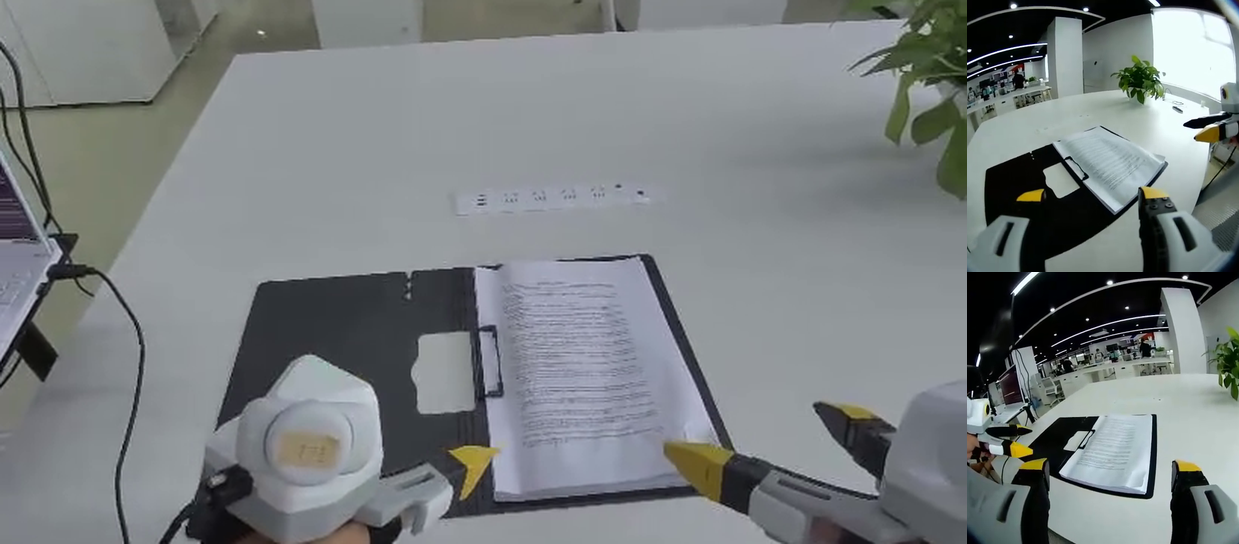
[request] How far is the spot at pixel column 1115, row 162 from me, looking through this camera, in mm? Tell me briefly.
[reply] I'd estimate 310 mm.
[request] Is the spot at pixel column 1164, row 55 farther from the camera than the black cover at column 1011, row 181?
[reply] yes
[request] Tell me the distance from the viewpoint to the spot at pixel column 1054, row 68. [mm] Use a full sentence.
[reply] The spot at pixel column 1054, row 68 sits about 2343 mm away.
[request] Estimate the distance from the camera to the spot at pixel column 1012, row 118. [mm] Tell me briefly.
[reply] Maybe 627 mm.
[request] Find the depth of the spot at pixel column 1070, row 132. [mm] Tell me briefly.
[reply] About 469 mm.
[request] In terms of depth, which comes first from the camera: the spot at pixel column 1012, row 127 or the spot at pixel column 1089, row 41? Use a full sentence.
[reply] The nearer one is the spot at pixel column 1012, row 127.
